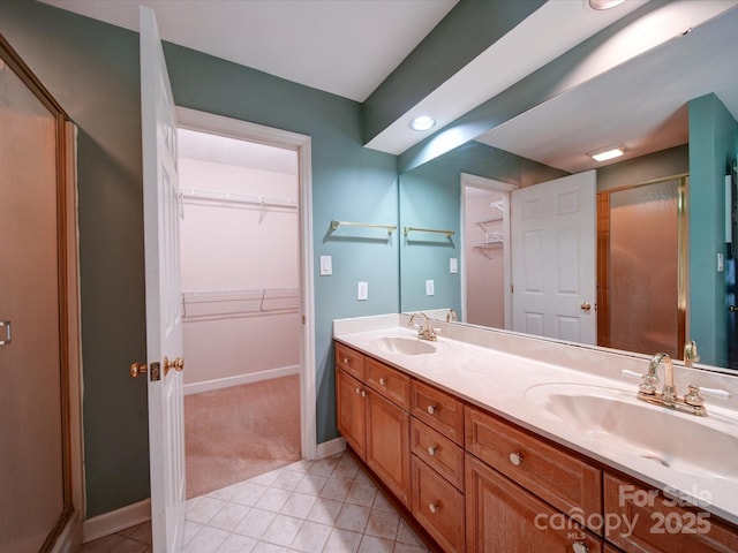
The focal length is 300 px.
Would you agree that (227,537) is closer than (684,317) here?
No

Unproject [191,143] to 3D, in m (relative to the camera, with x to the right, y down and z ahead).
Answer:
(-1.65, -1.24, 2.77)

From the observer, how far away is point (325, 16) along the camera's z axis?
1411mm

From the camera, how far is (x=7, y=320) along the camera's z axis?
991 mm

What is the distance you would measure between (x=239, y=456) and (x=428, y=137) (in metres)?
2.50

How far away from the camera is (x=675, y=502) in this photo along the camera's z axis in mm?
574

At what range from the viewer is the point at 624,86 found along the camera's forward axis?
1066mm

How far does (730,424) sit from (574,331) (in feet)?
1.78

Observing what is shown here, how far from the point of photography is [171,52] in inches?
62.1

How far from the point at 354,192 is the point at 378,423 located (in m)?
1.48

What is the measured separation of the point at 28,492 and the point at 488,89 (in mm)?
2525

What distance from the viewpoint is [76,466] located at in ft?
4.49

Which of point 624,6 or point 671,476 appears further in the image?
point 624,6

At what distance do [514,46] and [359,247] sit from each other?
1344 mm

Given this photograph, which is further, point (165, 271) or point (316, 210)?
point (316, 210)

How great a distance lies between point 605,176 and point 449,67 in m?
0.83

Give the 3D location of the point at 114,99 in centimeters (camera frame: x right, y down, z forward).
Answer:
(-124, -87, 145)

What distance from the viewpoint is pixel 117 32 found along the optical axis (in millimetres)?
1452

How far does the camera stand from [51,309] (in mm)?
1251

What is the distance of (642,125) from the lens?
1.05 m

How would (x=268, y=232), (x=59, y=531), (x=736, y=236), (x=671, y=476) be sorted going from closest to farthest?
(x=671, y=476)
(x=736, y=236)
(x=59, y=531)
(x=268, y=232)

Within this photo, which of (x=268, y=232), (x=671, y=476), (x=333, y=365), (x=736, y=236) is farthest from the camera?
(x=268, y=232)

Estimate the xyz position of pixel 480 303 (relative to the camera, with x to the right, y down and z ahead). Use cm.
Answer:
(66, 16, 177)
